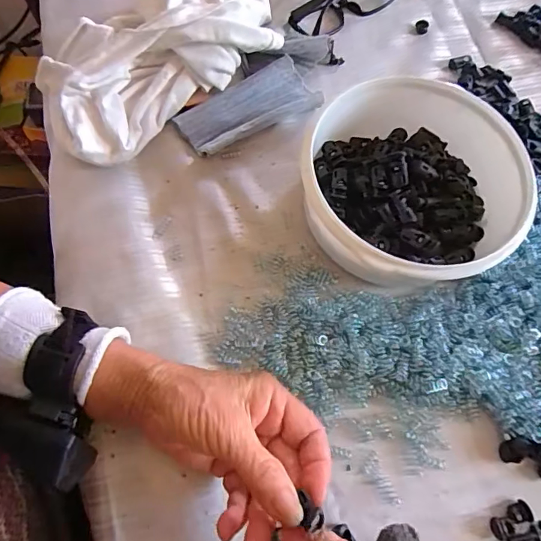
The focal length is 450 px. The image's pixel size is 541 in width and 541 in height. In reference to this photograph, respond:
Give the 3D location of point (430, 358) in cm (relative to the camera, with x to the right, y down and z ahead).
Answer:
(11.2, 6.0, 34.2)

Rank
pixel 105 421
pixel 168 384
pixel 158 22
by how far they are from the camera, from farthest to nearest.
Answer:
pixel 158 22 → pixel 105 421 → pixel 168 384

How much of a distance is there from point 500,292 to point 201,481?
0.834ft

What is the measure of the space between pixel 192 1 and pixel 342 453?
39.4cm

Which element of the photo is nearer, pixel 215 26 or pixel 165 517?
pixel 165 517

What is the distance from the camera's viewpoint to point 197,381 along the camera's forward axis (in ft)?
0.926

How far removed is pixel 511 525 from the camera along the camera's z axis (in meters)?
0.329

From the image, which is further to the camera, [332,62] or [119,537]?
[332,62]

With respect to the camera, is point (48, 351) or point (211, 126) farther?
point (211, 126)

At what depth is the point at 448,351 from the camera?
34.5 centimetres

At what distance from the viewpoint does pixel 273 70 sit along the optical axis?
40.9 centimetres

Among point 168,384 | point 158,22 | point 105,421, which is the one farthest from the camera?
point 158,22

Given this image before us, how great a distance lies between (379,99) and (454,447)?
10.42 inches

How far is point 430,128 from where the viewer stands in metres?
0.386

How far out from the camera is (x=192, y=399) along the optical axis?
0.274 metres

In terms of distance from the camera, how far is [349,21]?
467 millimetres

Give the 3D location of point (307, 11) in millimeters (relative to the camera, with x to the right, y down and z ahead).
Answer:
(37, -265, 439)

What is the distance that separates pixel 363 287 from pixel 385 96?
6.10 inches

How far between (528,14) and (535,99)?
104mm

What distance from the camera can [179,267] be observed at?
1.199 feet

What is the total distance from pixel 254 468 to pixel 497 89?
1.316 feet

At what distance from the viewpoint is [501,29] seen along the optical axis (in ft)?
1.545

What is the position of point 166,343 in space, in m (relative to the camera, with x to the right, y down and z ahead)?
(-0.079, 0.053, 0.341)
